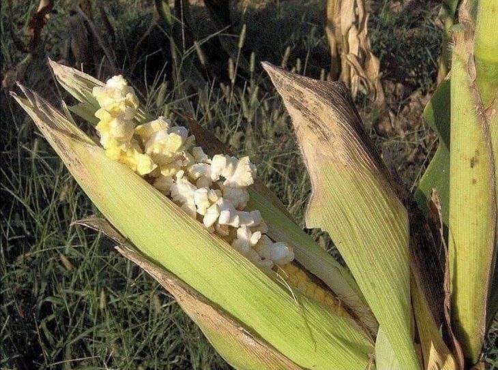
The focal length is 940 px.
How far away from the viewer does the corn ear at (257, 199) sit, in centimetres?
Approx. 47.7cm
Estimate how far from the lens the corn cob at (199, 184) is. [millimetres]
Approx. 445mm
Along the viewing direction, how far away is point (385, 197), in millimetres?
Approx. 420mm
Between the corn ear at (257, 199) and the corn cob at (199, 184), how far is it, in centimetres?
Approx. 4.3cm
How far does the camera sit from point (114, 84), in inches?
Approx. 17.1in
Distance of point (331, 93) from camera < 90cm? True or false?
True
